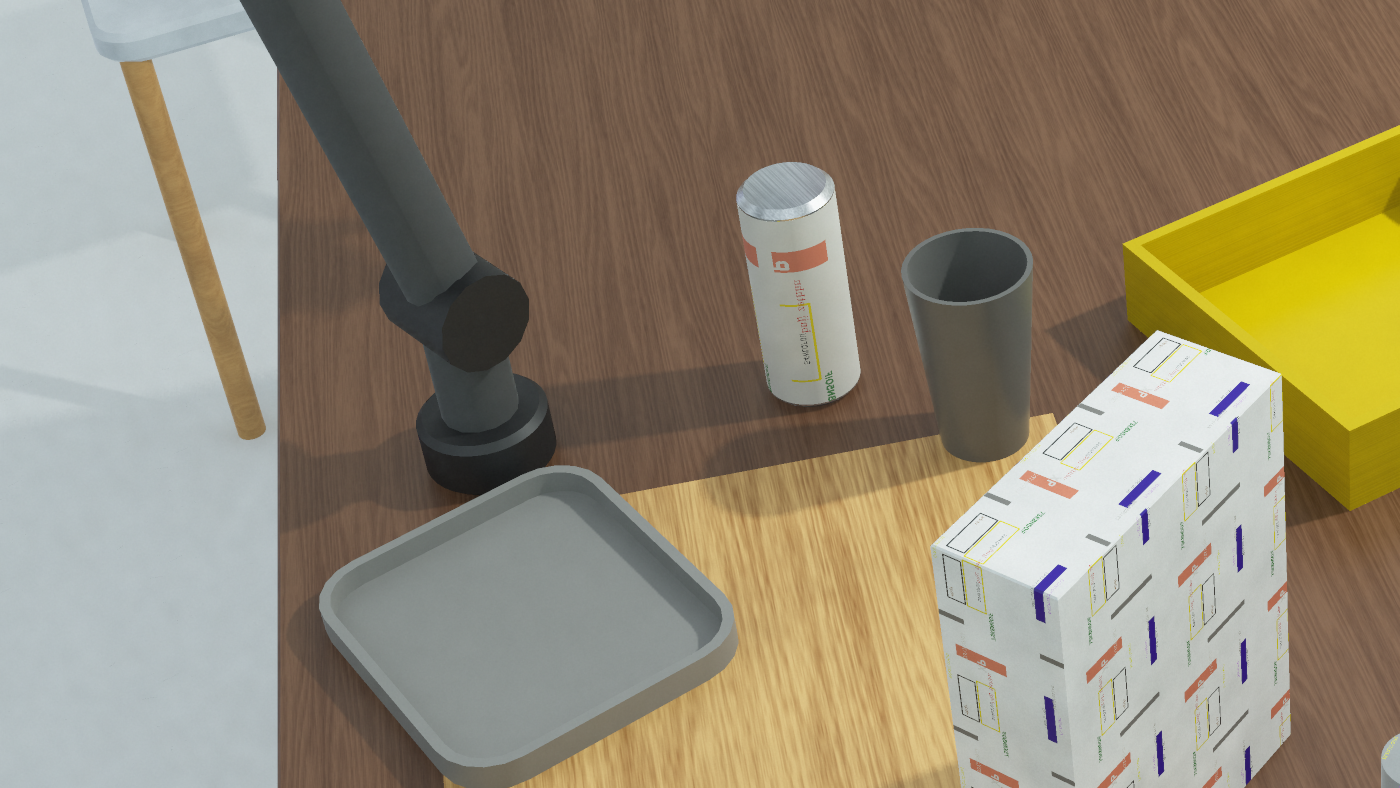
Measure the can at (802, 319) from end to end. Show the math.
Physical span: about 14.0 cm
Endpoints: (781, 163), (815, 406)
Span in pixels = sqrt((815 - 781)^2 + (406 - 163)^2) = 245 px
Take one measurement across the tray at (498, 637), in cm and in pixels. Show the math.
Physical span: about 17.3 cm
Endpoints: (382, 702), (670, 543)
Span in pixels = sqrt((670 - 382)^2 + (702 - 543)^2) = 329 px
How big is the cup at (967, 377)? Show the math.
Physical span: about 12.5 cm
Endpoints: (967, 228), (967, 460)
Span in pixels = 460 - 228 = 232 px
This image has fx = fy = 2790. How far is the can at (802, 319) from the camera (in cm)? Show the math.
Depth = focal length * physical span / span in pixels = 2790 * 14.0 / 245 = 159.4 cm
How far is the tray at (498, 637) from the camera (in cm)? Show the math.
Depth = focal length * physical span / span in pixels = 2790 * 17.3 / 329 = 146.7 cm
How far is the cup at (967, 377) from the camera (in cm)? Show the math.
Depth = focal length * physical span / span in pixels = 2790 * 12.5 / 232 = 150.3 cm
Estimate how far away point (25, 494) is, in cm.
270.8
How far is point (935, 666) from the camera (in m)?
1.376
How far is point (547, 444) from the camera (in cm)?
153.8
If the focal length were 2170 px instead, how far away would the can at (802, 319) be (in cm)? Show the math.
Depth = focal length * physical span / span in pixels = 2170 * 14.0 / 245 = 124.0 cm
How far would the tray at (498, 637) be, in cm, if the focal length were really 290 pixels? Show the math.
Depth = focal length * physical span / span in pixels = 290 * 17.3 / 329 = 15.2 cm
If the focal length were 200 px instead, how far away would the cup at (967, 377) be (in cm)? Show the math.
Depth = focal length * physical span / span in pixels = 200 * 12.5 / 232 = 10.8 cm
